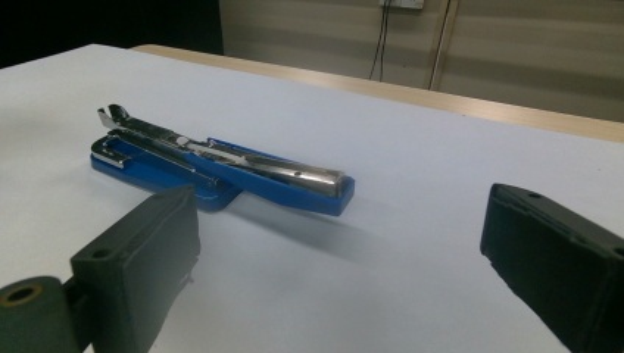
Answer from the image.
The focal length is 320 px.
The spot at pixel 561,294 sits 3 in from the camera.
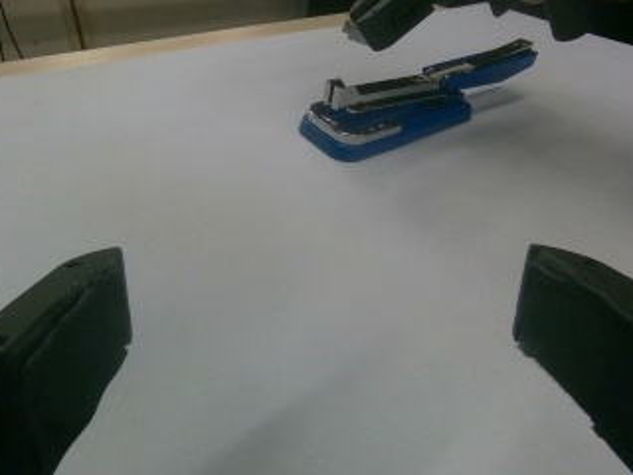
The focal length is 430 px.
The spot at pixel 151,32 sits 55 in from the camera.
